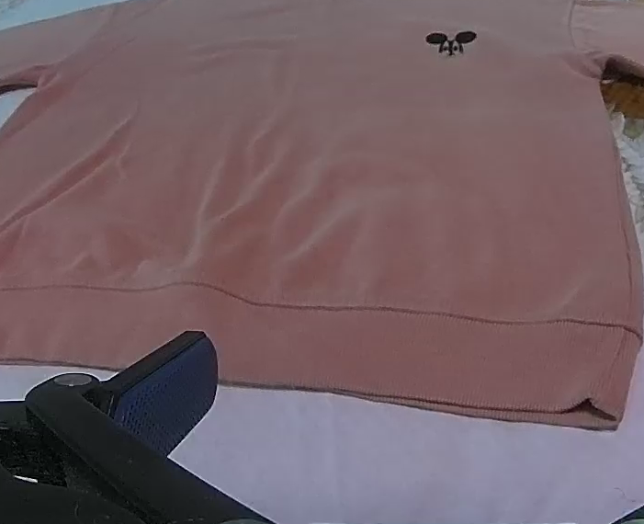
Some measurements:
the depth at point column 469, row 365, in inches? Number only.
12.9
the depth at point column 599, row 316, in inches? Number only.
13.1
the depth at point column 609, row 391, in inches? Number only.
11.7
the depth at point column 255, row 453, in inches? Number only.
12.3
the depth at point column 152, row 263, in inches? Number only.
16.1
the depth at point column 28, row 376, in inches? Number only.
14.0
